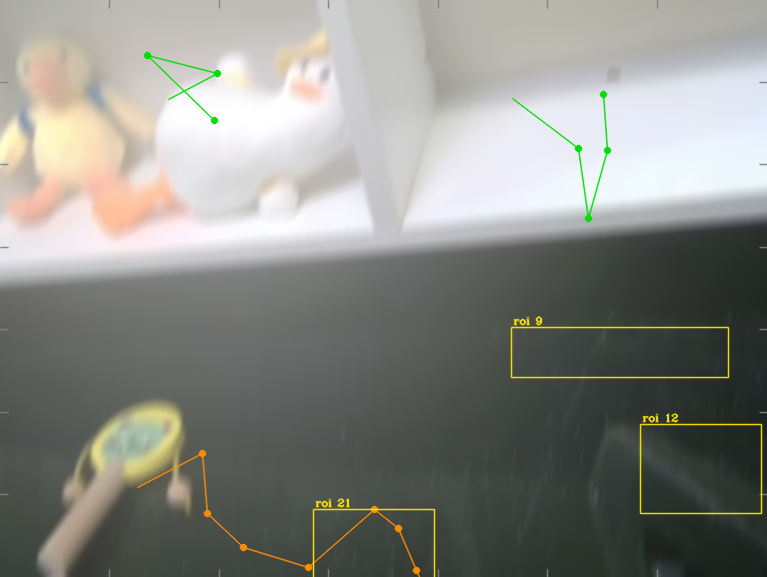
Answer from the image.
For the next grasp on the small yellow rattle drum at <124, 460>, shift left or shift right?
left

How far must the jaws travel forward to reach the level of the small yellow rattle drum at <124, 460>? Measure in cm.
16.3

